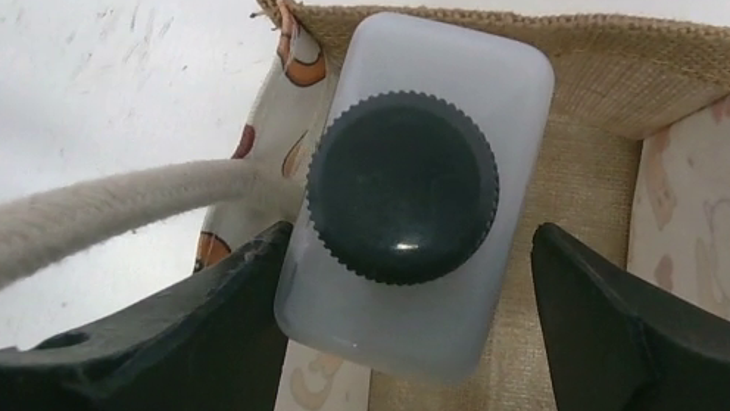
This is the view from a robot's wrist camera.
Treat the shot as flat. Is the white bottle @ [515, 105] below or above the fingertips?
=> The white bottle @ [515, 105] appears above the fingertips in the shot.
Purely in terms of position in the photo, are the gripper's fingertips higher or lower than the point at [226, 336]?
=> The gripper's fingertips are higher in the photo.
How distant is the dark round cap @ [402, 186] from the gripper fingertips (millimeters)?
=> Looks like 50 mm.
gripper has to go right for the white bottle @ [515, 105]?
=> Yes
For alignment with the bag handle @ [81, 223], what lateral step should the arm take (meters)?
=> Estimate: 0.049 m left.
